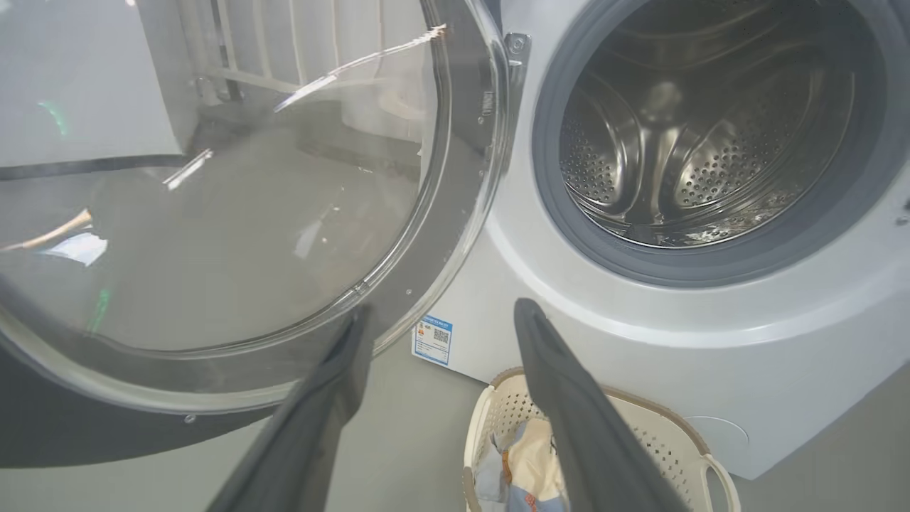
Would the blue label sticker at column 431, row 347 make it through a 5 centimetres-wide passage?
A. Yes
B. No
B. No
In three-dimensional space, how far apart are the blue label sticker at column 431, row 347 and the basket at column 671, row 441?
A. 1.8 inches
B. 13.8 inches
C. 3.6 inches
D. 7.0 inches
B. 13.8 inches
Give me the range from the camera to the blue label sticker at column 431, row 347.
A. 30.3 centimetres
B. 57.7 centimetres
B. 57.7 centimetres
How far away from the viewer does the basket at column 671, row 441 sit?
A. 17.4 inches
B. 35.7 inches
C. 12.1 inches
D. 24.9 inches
A. 17.4 inches
